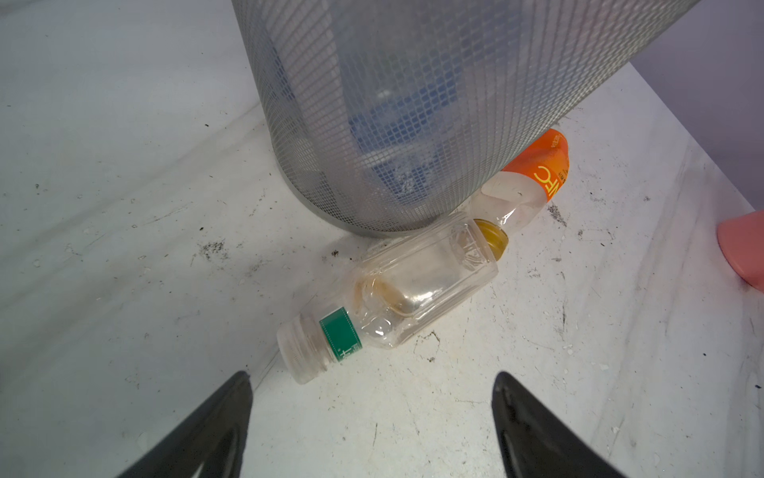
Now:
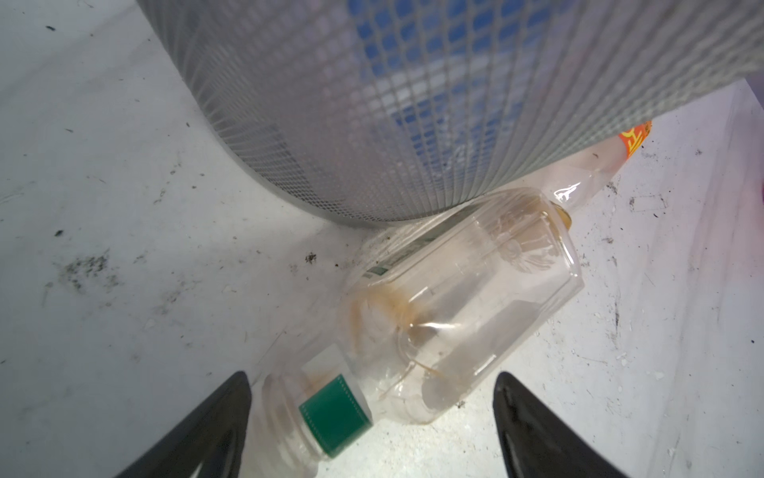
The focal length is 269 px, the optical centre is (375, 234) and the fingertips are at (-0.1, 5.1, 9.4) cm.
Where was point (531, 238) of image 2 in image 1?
[466, 243]
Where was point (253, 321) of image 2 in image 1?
[298, 286]
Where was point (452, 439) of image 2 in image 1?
[423, 382]
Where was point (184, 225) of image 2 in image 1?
[264, 229]
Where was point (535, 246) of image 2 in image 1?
[470, 249]
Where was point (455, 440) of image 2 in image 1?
[426, 383]
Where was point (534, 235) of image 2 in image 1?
[468, 241]
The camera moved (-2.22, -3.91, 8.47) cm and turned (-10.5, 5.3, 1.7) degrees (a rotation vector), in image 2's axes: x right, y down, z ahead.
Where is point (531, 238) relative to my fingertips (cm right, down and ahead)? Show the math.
Match in image 1: (466, 243)
Lens distortion: small
Corrected for the turn = (466, 243) rotated by (10.5, -5.3, -1.7) degrees = (439, 191)
Disparity in x = 439 - 531 = -92 px
Pixels from centre = 439 - 375 = 64 px
Depth = (focal length * move right - pixels from centre * move ahead) / disparity = (269 * (-2.22) - 64 * 8.47) / (-92) = (-597.18 - 542.08) / (-92) = -1139.26 / (-92) = 12.4 cm
Right of the camera = (x - centre x) * depth / focal length = (531 - 375) * 12.4 / 269 = 7.2 cm
Down from the camera = (y - centre y) * depth / focal length = (238 - 234) * 12.4 / 269 = 0.2 cm
Offset = (right, down, depth) - fingertips = (7.2, 0.2, 12.4) - (-0.1, 5.1, 9.4) = (7.3, -4.9, 3.0) cm
If I closed now, would that point be between the fingertips? no
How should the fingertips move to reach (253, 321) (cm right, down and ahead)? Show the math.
Match in image 1: (298, 286)
Lens distortion: small
Corrected for the turn = (298, 286) rotated by (10.5, -5.3, -1.7) degrees = (273, 240)
Disparity in y = 240 - 321 = -81 px
Pixels from centre = 240 - 234 = 6 px
Depth = (focal length * move down - pixels from centre * move ahead) / disparity = (269 * (-3.91) - 6 * 8.47) / (-81) = (-1051.79 - 50.82) / (-81) = -1102.61 / (-81) = 13.6 cm
Right of the camera ≈ -6.1 cm
Down from the camera ≈ 4.1 cm
Offset = (right, down, depth) - fingertips = (-6.1, 4.1, 13.6) - (-0.1, 5.1, 9.4) = (-6.0, -1.0, 4.2) cm
If I closed now, would that point be between the fingertips? no
